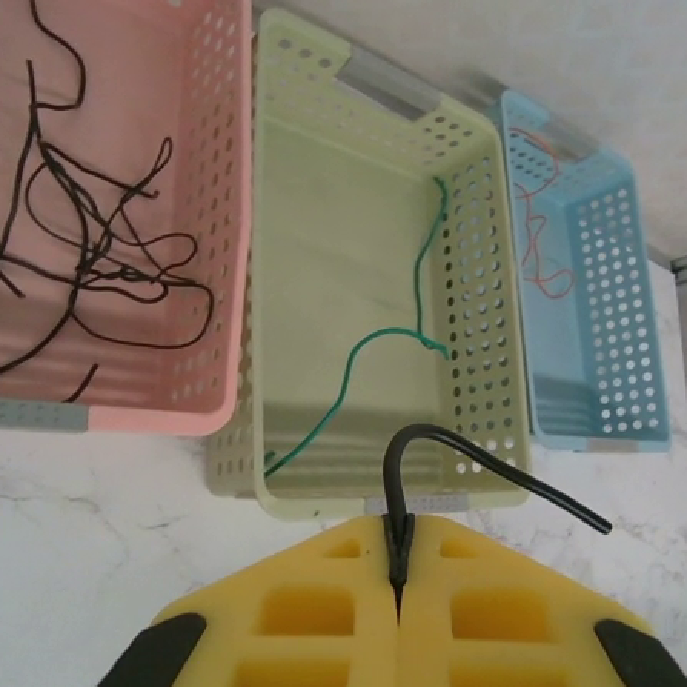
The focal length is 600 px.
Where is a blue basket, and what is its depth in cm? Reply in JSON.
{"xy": [586, 291], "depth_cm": 63.2}
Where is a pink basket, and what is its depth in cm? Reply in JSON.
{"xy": [166, 60], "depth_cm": 38.3}
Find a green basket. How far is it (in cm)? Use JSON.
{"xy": [354, 142], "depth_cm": 46.5}
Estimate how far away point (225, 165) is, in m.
0.327
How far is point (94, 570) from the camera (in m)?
0.308
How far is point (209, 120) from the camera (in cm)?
34.9
